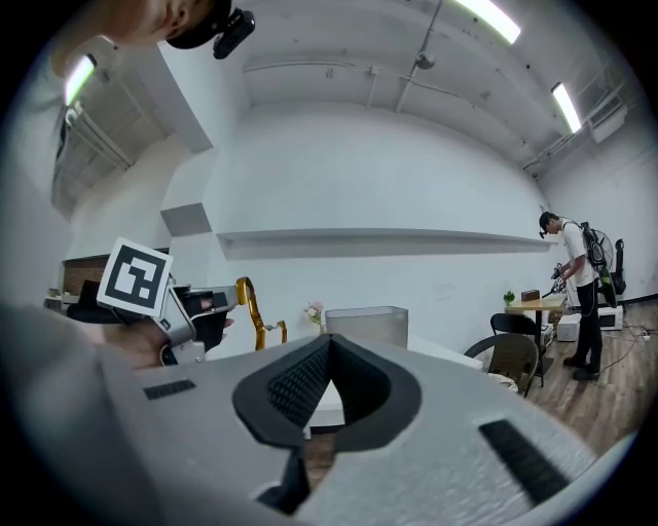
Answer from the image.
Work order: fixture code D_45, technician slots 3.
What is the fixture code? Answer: The fixture code is D_45.
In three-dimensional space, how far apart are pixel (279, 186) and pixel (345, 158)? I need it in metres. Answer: 0.586 m
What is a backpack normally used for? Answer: A backpack is used for carrying things on a person's back.
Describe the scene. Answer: A fisheye view looks past dark gripper jaws into a white-walled room with ceiling lights and a wood-look floor. At the left, a hand is near a device with a black-and-white square marker, and part of a person's head shows at the top. On the right, another person wearing a cap and a backpack stands by a small table.
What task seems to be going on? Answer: Operating or testing hand-held grippers
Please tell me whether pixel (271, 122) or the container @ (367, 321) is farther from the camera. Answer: pixel (271, 122)
